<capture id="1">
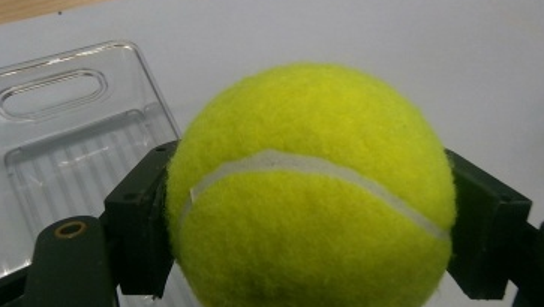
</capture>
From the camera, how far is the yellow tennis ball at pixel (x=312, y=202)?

It's about 47 mm away.

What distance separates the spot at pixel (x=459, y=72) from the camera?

About 346 mm from the camera.

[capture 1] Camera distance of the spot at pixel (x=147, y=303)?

202 mm, roughly.

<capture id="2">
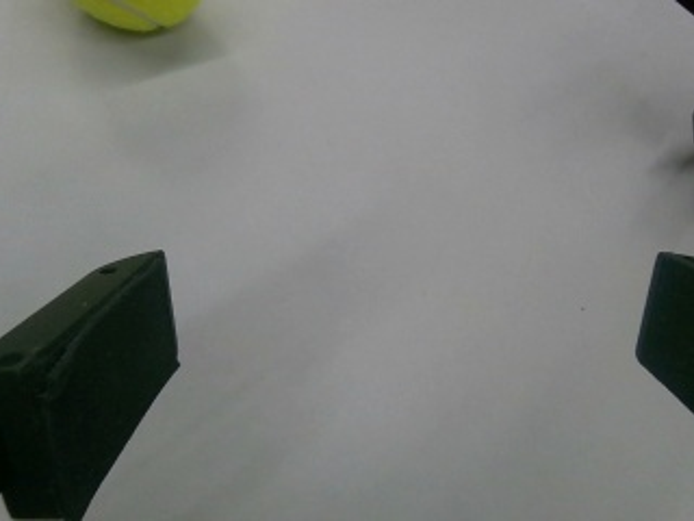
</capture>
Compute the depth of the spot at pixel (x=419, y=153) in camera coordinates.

Approximately 232 mm.

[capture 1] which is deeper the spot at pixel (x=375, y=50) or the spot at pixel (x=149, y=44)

I'd go with the spot at pixel (x=375, y=50).

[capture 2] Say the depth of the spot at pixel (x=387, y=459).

161 mm from the camera.

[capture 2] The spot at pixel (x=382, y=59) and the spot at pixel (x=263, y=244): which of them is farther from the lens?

The more distant is the spot at pixel (x=382, y=59).

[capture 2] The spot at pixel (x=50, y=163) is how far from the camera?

About 176 mm from the camera.

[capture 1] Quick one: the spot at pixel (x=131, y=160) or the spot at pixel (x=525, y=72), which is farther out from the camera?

I'd go with the spot at pixel (x=525, y=72).

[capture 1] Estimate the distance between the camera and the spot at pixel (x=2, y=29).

About 240 mm.

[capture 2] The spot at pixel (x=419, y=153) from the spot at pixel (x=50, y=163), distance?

Somewhere around 157 mm.

